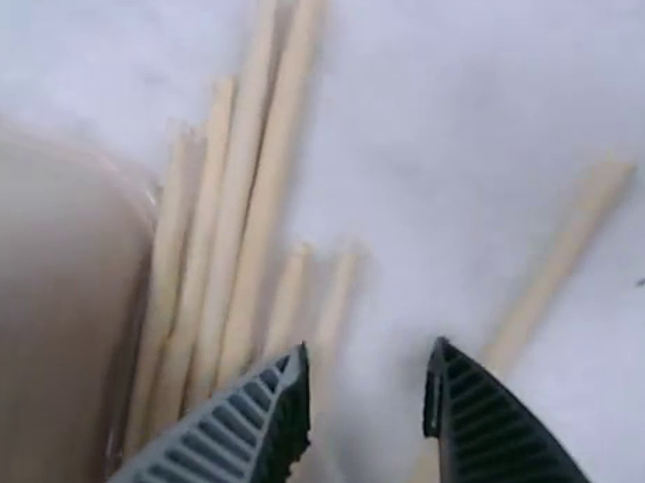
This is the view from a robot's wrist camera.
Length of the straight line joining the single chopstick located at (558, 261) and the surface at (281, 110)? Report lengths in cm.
6.3 centimetres
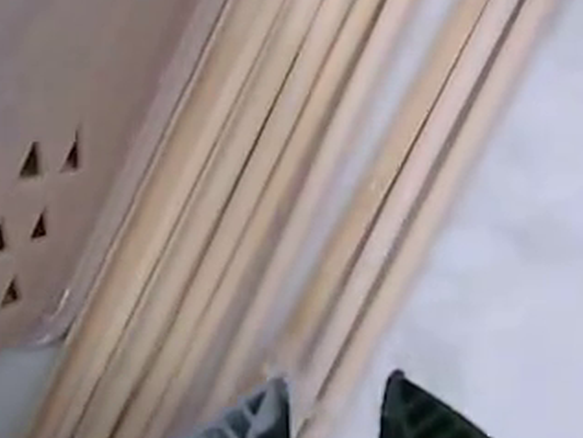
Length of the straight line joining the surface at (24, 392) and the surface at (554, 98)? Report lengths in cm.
15.0 centimetres
